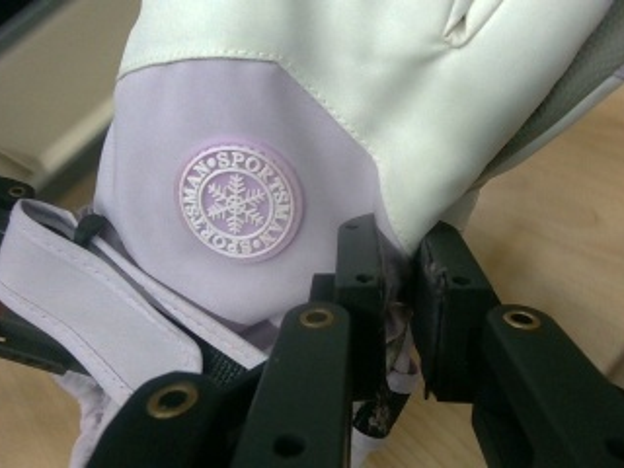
the point at 488,116 depth value:
80 mm.
the snowflake badge at 238,201 camera depth:
97 mm.
nearest to cam (the point at 342,338|the point at 188,90):
The point at 342,338.
